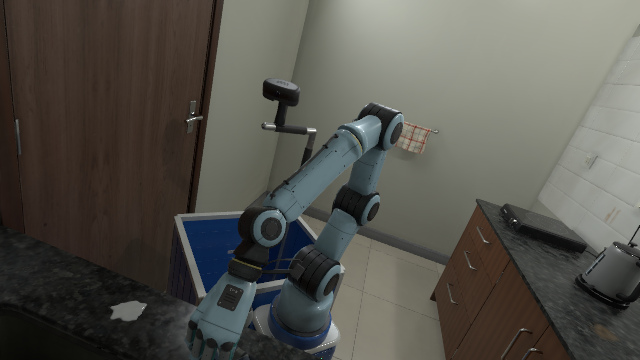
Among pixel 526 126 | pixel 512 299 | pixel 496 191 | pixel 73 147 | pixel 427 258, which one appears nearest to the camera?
pixel 73 147

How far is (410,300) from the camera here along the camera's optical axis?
2.28m

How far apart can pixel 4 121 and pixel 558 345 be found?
64.78 inches

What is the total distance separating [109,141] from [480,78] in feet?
7.76

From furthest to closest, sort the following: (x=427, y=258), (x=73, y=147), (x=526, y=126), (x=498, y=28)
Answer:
(x=427, y=258) > (x=526, y=126) > (x=498, y=28) > (x=73, y=147)

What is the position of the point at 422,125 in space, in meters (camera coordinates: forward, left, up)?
(2.544, -0.819, 0.435)

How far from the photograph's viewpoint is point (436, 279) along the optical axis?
2.62 m

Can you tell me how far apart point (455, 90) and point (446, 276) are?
4.485 ft

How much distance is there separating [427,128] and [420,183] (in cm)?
48.2

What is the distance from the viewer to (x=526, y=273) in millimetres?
1297

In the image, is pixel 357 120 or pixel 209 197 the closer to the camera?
pixel 357 120

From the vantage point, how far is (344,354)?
5.641ft

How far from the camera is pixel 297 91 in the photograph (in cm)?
118.6

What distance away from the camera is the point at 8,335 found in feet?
2.08

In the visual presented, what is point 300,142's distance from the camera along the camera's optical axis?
2.82 metres

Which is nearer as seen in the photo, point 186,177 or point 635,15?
point 186,177

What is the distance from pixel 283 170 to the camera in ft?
9.67

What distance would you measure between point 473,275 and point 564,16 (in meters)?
1.83

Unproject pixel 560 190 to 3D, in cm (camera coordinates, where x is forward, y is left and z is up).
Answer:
(225.3, -170.1, -7.4)

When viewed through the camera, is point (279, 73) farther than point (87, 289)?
Yes

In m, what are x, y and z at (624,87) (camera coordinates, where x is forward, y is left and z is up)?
(1.974, -1.887, 0.573)

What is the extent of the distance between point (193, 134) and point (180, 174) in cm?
20.3

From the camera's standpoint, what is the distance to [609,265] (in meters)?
1.24
